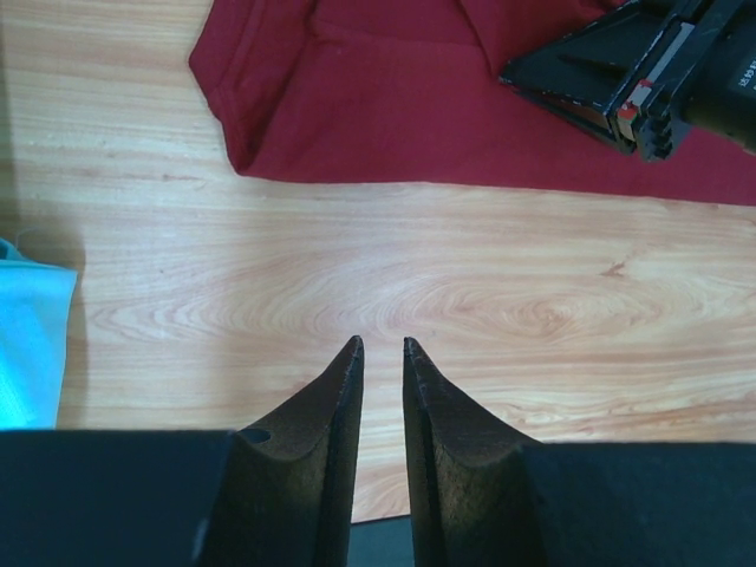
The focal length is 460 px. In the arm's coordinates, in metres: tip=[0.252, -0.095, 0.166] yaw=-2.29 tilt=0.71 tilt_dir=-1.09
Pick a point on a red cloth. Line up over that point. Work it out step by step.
Red cloth: at (326, 91)
Spot straight below the gripper: (310, 268)
Offset right in the picture ≈ 0.010 m
Offset up in the picture ≈ 0.106 m
Picture right, in the arm's axes = (cos(yaw), sin(yaw)) = (cos(-2.29), sin(-2.29)) = (-0.659, -0.752)
Picture up, in the arm's axes = (-sin(yaw), cos(yaw)) = (0.752, -0.659)
Move = offset right × picture right + offset up × picture up = 0.010 × (-0.659, -0.752) + 0.106 × (0.752, -0.659) = (0.073, -0.077) m
New position = tip + move = (0.252, -0.095) + (0.073, -0.077) = (0.325, -0.172) m
Length of the move = √(0.073² + (-0.077)²) = 0.106 m
Lined up to begin with (within 0.02 m)? 0.106 ≥ 0.02, so no
